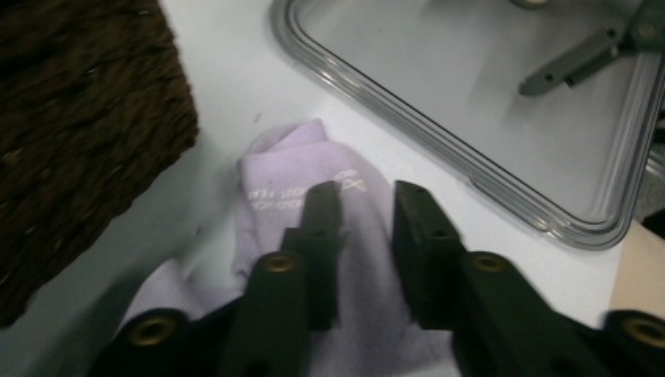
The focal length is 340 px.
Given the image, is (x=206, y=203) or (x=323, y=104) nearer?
(x=206, y=203)

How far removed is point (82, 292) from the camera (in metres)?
0.111

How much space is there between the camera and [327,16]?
0.576 feet

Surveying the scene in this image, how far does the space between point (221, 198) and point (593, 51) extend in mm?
168

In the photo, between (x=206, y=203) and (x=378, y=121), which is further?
(x=378, y=121)

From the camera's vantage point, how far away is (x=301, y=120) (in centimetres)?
15.1

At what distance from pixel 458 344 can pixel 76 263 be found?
0.397ft

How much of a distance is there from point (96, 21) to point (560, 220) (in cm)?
18.2

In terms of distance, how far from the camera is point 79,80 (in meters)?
0.075

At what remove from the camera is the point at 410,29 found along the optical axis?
7.28 inches

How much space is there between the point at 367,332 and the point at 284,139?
0.078 metres

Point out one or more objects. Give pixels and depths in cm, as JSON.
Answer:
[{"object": "sock", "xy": [273, 168], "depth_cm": 11.6}]

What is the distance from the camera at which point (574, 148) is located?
0.576 feet

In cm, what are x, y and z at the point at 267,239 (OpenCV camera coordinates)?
(-2.0, 1.5, 10.2)

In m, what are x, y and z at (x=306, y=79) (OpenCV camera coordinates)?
(-0.013, -0.051, 0.160)

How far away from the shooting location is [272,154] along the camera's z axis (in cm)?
11.9

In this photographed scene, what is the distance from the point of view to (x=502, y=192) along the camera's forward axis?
155mm

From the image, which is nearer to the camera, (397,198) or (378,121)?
(397,198)
